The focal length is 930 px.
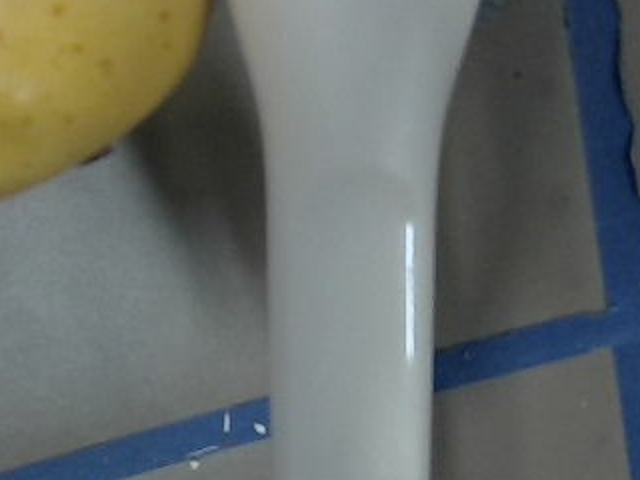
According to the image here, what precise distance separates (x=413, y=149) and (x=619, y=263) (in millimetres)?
74

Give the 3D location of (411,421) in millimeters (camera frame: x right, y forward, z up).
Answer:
(13, 132, -26)

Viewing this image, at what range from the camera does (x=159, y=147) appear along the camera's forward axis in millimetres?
162

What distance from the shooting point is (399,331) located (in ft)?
0.424

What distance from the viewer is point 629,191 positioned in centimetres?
17.7

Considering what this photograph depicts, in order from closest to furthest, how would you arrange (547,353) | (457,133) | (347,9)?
(347,9), (457,133), (547,353)

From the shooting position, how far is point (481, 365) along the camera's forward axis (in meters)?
0.189

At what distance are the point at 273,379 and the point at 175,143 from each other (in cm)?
5.0

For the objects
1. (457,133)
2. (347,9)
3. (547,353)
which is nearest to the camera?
(347,9)

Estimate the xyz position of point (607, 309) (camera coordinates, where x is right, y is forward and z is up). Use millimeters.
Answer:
(57, 187, -14)

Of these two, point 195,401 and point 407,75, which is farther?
point 195,401

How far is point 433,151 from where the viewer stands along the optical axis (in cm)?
12.9

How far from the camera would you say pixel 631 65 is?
166mm

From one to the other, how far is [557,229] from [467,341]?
0.028 metres

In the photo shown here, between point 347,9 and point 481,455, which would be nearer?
point 347,9

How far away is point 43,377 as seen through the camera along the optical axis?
178 mm

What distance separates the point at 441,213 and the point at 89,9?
0.084 metres

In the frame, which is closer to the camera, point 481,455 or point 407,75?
point 407,75

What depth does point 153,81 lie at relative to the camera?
0.120 m

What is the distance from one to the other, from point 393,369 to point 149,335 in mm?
64

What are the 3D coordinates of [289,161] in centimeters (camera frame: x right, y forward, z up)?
(-0.4, 12.6, 1.1)

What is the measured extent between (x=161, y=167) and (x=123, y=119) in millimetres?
42

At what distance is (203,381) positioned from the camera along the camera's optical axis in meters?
0.182
